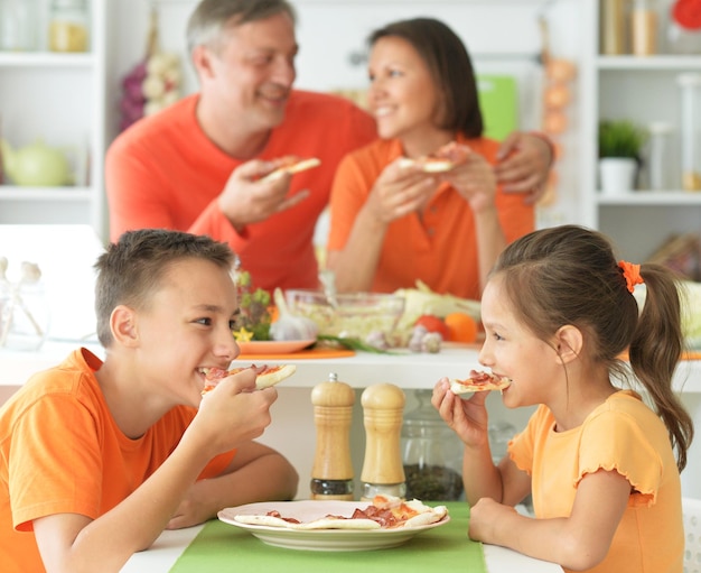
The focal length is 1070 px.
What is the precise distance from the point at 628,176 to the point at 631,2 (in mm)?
721

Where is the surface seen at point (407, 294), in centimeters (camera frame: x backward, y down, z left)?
(-235, 2, -12)

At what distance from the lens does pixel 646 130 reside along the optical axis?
4363 millimetres

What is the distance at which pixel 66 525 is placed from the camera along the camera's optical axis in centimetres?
127

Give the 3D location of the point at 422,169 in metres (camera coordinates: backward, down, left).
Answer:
(-2.77, -0.30, -0.19)

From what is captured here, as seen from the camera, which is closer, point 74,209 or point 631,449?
point 631,449

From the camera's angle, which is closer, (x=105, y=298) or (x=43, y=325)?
(x=105, y=298)

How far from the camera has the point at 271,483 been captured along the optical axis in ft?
5.12

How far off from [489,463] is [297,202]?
4.67ft

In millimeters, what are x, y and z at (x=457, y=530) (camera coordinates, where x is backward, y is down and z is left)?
(-1364, 311, -136)

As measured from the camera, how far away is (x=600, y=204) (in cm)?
448

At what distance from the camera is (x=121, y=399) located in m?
1.50

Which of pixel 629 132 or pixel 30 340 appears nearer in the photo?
pixel 30 340

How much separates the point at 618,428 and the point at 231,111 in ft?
6.87

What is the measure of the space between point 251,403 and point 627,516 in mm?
499

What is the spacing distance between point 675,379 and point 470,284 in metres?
1.20

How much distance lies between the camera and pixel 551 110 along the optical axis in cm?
439

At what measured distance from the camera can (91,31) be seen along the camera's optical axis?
4402 millimetres

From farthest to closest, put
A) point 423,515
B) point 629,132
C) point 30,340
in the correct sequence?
point 629,132 → point 30,340 → point 423,515

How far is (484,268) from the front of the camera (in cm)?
282

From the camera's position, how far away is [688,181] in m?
4.27

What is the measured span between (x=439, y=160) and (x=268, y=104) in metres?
0.65

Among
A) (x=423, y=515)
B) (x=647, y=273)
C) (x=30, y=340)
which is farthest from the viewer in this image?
(x=30, y=340)
